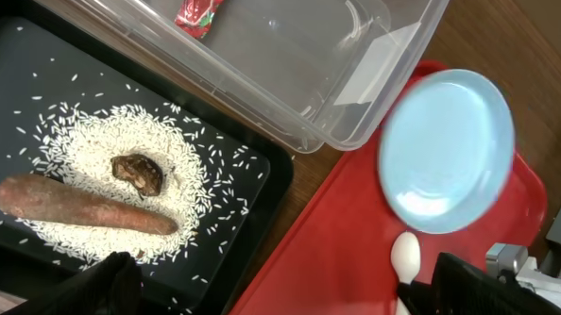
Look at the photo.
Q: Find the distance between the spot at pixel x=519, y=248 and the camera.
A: Depth: 0.252 m.
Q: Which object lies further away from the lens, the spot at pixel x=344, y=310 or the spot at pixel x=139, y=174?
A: The spot at pixel x=344, y=310 sits farther back.
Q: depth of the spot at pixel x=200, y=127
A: Close to 0.283 m.
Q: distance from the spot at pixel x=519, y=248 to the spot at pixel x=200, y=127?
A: The distance is about 0.297 m.
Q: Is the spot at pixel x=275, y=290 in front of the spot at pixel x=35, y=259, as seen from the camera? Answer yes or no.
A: no
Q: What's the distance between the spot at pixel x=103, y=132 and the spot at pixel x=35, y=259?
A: I get 0.114 m.
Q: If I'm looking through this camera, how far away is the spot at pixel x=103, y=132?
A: The spot at pixel x=103, y=132 sits about 0.260 m away.
